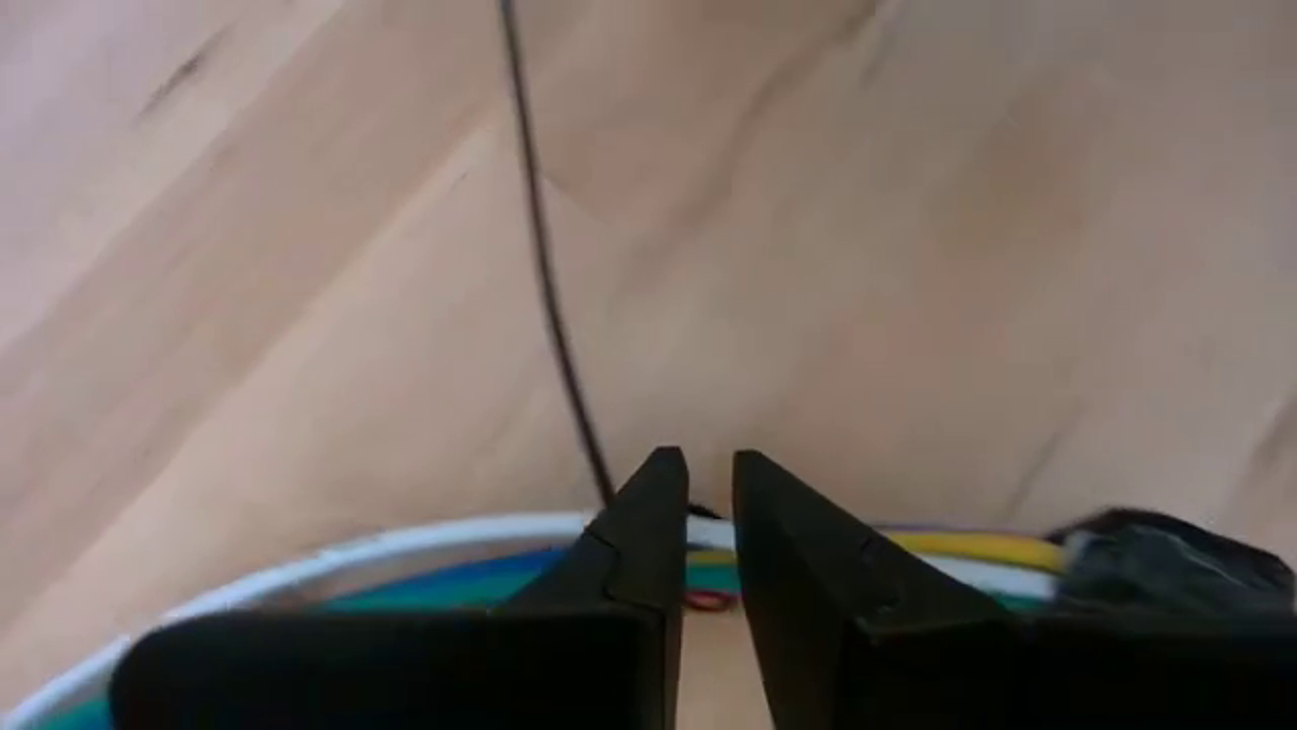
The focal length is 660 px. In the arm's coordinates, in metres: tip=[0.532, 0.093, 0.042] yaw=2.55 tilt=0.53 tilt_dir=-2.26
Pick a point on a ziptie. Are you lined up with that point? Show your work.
Ziptie: pixel (548, 284)
Where the gripper would land: (696, 487)
Error right in the image ≈ -0.031 m
Error up in the image ≈ 0.043 m
Image right, in the arm's axes = (cos(yaw), sin(yaw)) = (cos(2.55), sin(2.55)) = (-0.830, 0.558)
Image up, in the arm's axes = (-sin(yaw), cos(yaw)) = (-0.558, -0.830)
Move = error right × image right + error up × image up = -0.031 × (-0.830, 0.558) + 0.043 × (-0.558, -0.830) = (0.002, -0.053) m
Target = tip + move = (0.532, 0.093) + (0.002, -0.053) = (0.534, 0.040) m
Length of the move = √(0.002² + (-0.053)²) = 0.053 m
Lined up (within 0.02 m)? 0.053 ≥ 0.02, so no
